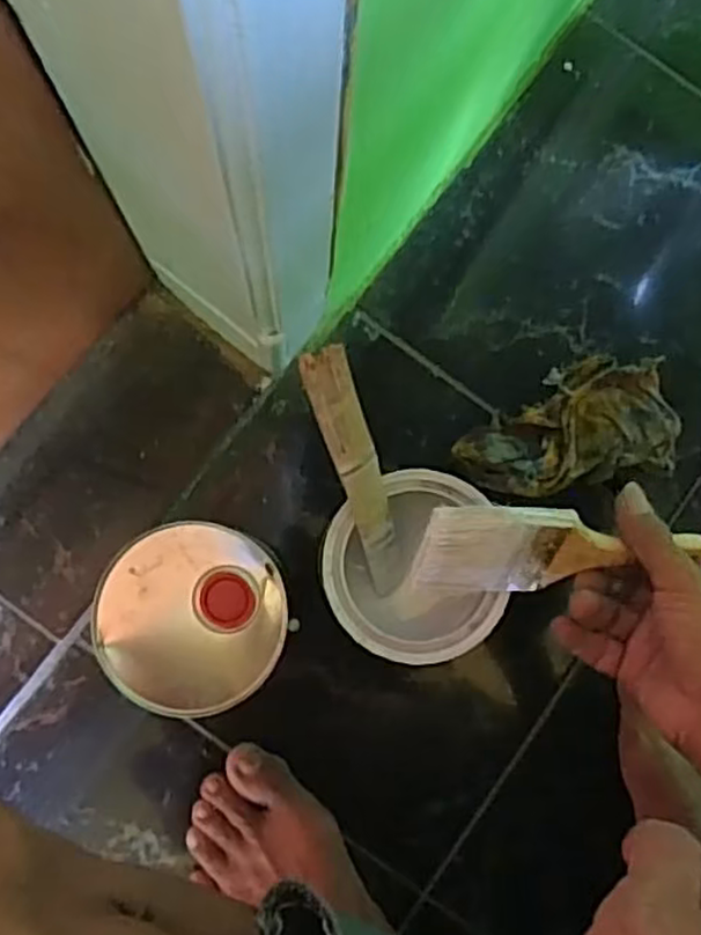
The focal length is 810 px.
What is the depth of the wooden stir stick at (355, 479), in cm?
41.7
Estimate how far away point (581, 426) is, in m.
0.56
